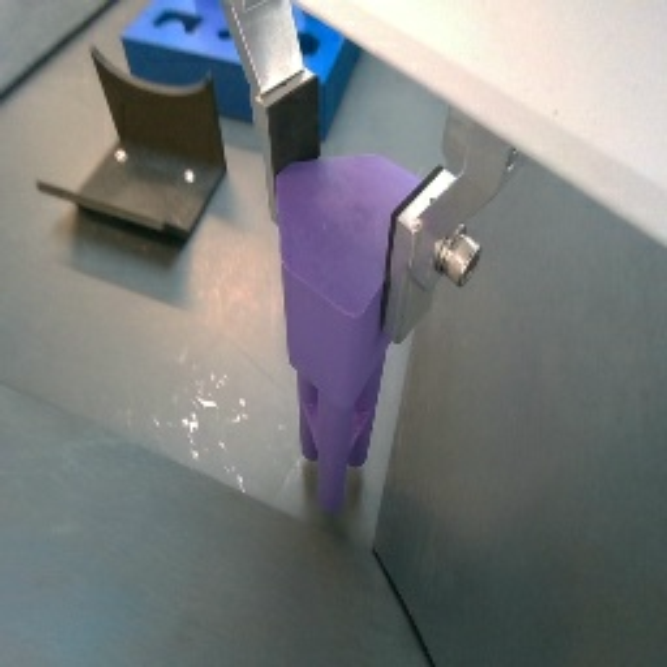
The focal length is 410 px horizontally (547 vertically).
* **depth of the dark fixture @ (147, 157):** 40.0 cm
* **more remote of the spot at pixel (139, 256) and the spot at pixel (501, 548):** the spot at pixel (139, 256)
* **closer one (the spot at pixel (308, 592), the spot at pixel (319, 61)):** the spot at pixel (308, 592)
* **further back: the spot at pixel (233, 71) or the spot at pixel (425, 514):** the spot at pixel (233, 71)
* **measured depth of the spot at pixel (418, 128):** 43.8 cm
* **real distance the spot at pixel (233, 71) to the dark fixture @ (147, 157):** 10.8 cm
